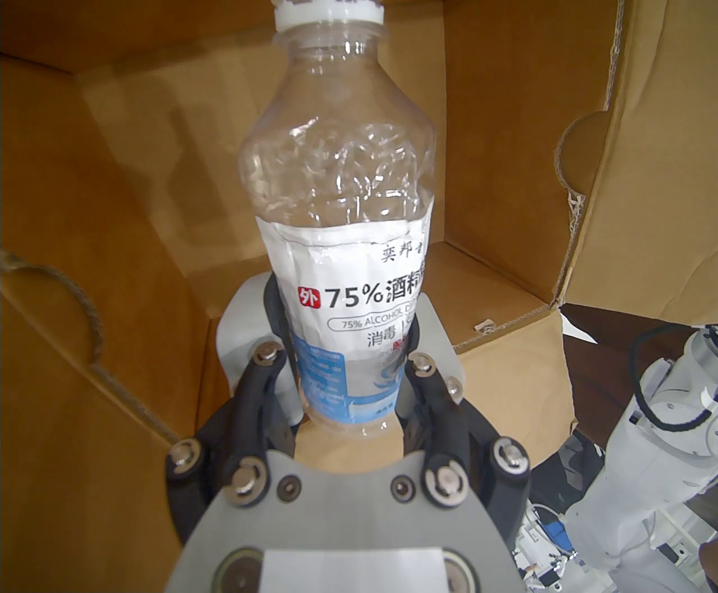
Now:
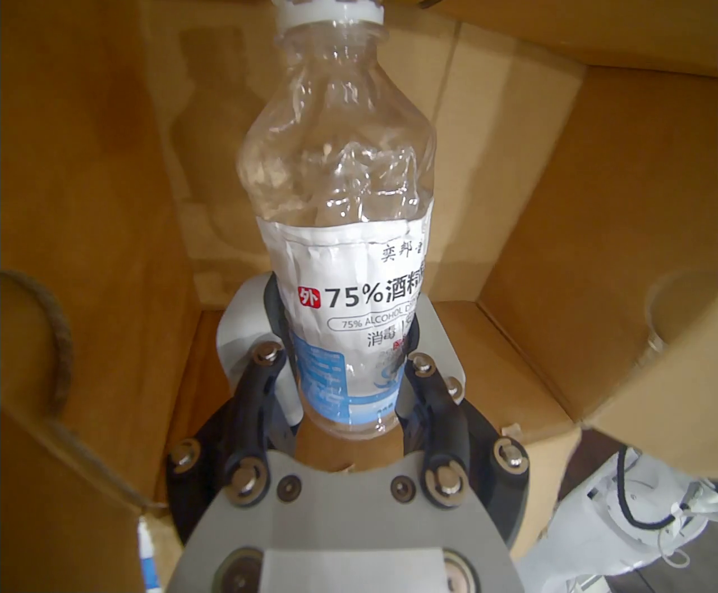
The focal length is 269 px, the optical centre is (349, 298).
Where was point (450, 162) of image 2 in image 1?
hidden
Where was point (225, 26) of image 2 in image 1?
[140, 87]
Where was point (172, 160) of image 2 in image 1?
[135, 197]
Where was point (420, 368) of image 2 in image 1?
on the gripper
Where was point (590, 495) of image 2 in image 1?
[632, 420]
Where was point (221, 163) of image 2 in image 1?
[171, 189]
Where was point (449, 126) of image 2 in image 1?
hidden
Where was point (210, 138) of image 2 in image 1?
[157, 172]
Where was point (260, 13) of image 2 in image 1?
[161, 69]
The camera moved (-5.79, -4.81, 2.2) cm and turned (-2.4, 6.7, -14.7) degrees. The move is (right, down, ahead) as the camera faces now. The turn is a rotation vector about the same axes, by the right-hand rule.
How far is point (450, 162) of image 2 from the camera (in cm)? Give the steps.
Same point in image 1: hidden, so can't triangulate
Estimated depth ≈ 21.0 cm
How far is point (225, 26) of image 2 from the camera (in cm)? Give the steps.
Same point in image 1: (140, 87)
Lens distortion: too large to triangulate
Estimated depth ≈ 13.0 cm
